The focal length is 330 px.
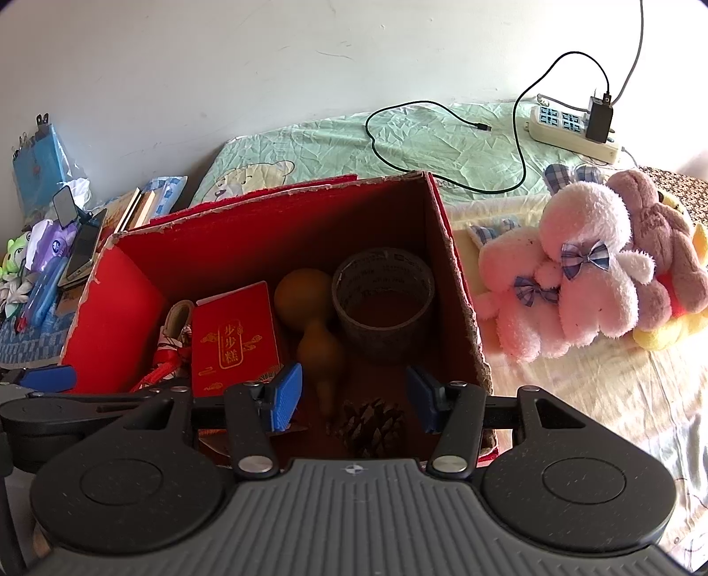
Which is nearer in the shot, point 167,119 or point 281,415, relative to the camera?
point 281,415

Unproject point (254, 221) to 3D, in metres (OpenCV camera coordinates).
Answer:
(-0.080, -0.054, 0.255)

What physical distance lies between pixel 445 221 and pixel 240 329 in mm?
186

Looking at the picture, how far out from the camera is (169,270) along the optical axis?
29.5 cm

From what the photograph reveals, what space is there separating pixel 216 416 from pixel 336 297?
0.587 ft

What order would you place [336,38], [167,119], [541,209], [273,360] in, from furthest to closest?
1. [167,119]
2. [336,38]
3. [541,209]
4. [273,360]

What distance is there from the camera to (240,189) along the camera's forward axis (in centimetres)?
48.6

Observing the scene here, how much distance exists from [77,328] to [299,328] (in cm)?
19.7

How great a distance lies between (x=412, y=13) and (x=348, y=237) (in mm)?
466

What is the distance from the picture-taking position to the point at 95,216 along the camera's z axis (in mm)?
512

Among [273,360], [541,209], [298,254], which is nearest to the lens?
[273,360]

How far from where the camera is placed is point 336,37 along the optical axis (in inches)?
18.06

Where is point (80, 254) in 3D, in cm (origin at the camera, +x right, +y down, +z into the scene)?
(-48.7, -5.9, 43.9)

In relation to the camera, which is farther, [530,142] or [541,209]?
[530,142]

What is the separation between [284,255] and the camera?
287 mm

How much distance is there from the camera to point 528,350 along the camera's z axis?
23.8 cm

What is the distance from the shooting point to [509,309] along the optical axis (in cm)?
25.6

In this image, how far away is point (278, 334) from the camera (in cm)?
26.8

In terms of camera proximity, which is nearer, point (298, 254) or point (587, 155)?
point (298, 254)

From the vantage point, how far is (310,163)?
49.5cm

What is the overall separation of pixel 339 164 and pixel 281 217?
26.1cm

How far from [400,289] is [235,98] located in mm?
520

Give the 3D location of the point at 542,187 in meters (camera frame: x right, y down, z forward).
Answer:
(0.257, -0.137, 0.385)
